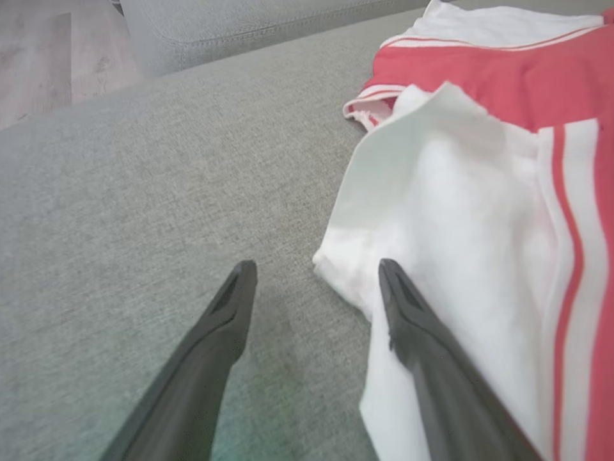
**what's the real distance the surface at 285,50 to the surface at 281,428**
Around 25.8 centimetres.

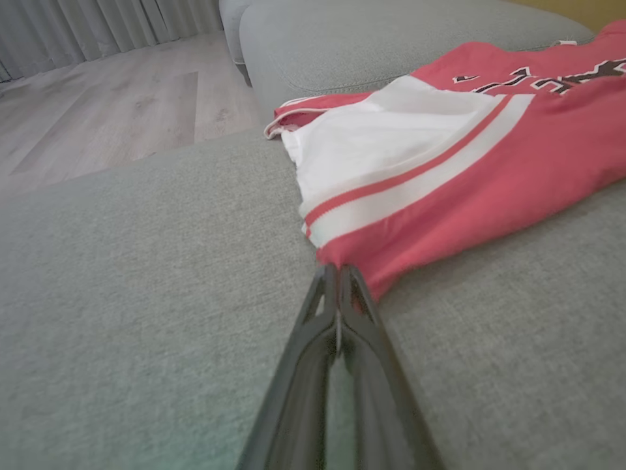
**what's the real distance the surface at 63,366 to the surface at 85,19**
Around 364.5 centimetres.

